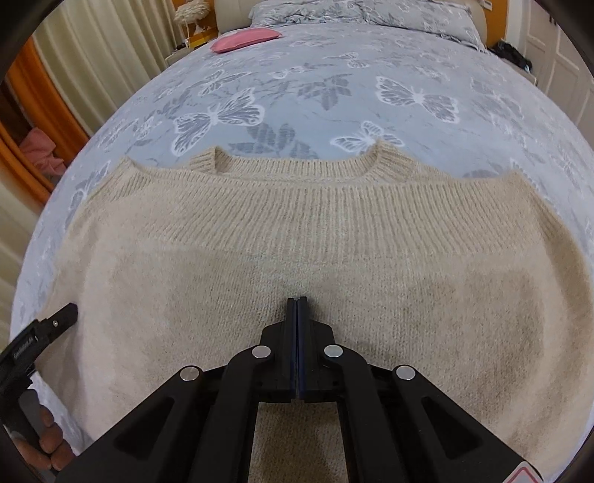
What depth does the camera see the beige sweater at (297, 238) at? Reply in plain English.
The distance between the lens and the beige sweater at (297, 238) is 13.6 cm.
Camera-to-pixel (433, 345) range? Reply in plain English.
The estimated depth of pixel (433, 345) from the camera is 9.6 cm.
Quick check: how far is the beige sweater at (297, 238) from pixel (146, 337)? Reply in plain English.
The distance from the beige sweater at (297, 238) to pixel (146, 337) is 11.3 cm.
